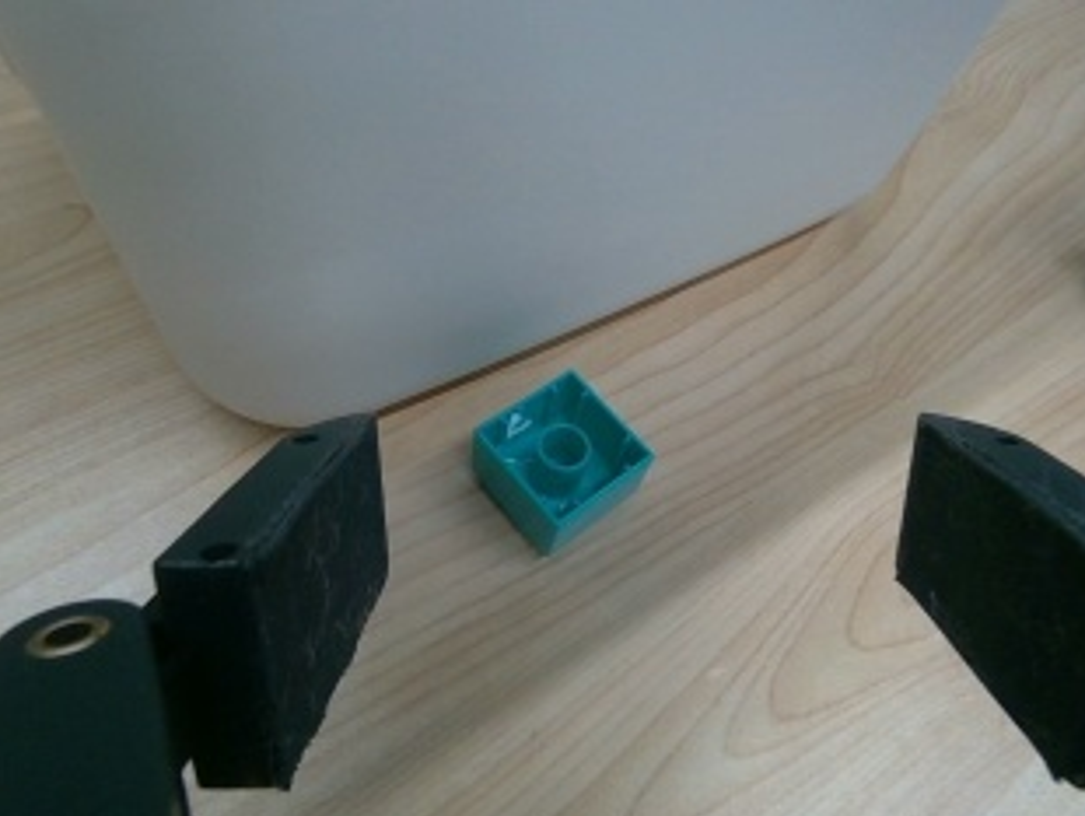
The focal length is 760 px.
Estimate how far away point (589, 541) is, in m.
0.194
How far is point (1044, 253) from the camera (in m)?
0.289
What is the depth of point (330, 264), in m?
0.139
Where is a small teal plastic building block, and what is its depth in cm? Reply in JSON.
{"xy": [561, 464], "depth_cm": 18.9}
